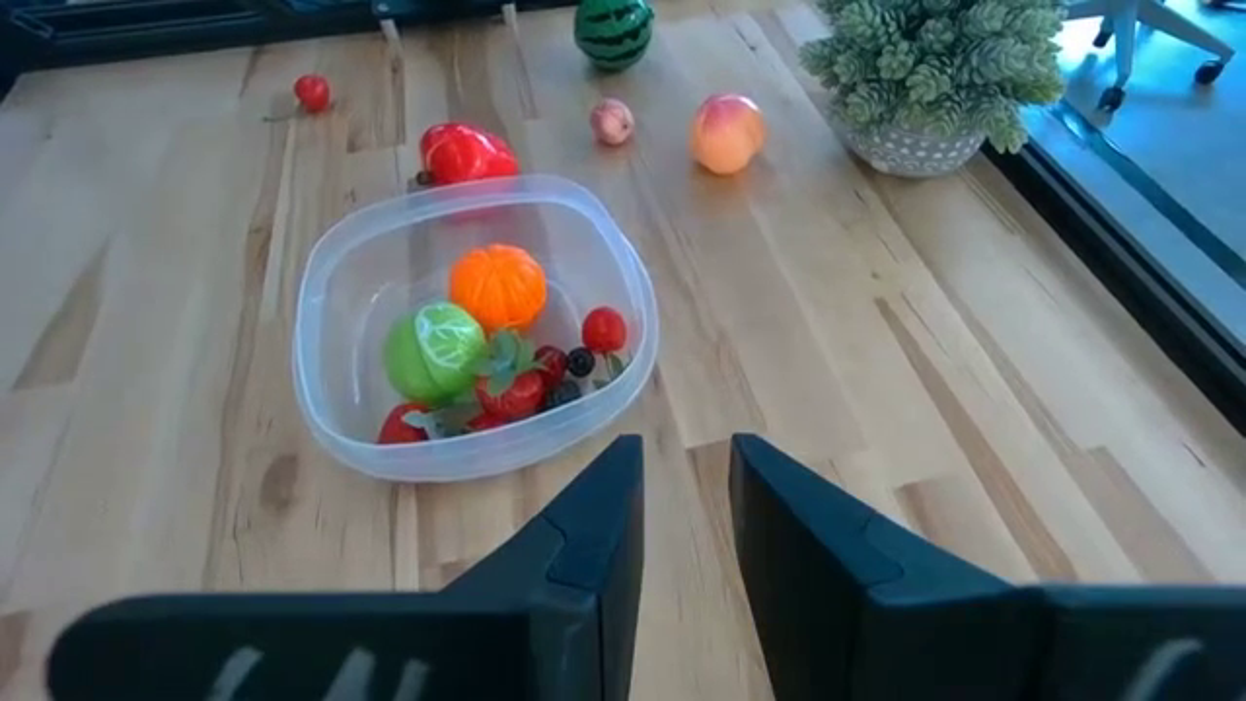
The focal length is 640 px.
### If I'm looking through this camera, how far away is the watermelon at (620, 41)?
It's about 0.497 m away.

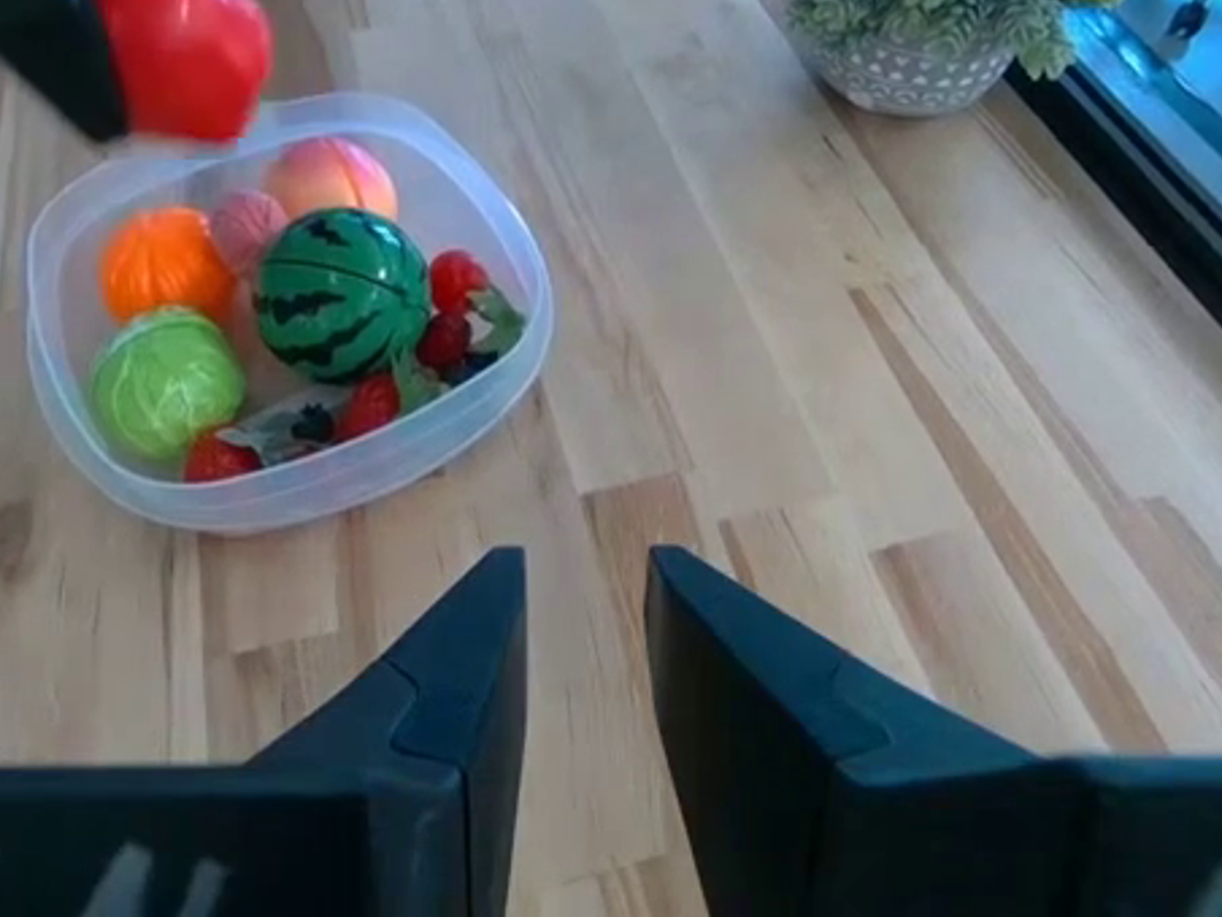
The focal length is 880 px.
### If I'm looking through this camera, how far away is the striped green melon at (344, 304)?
It's about 0.281 m away.

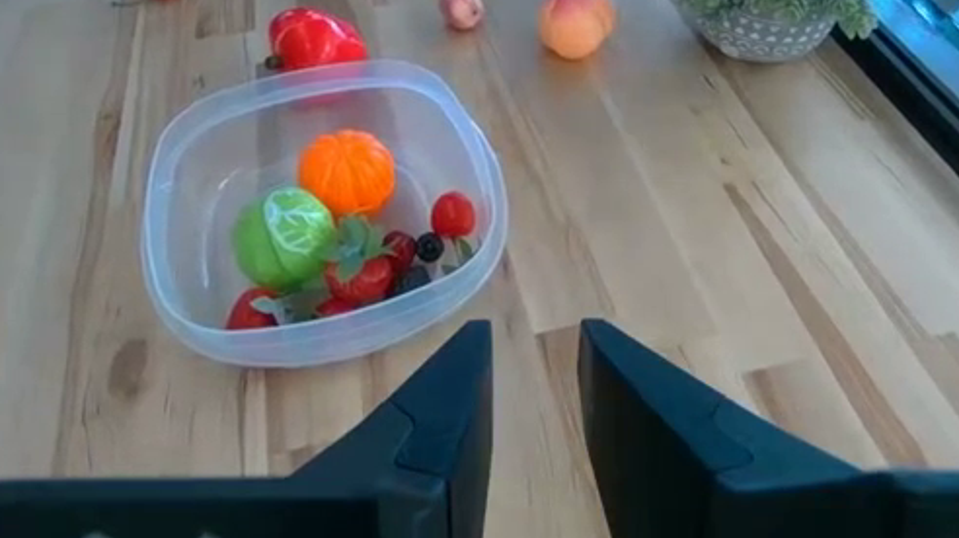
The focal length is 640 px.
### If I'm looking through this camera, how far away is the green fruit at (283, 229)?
It's about 0.294 m away.

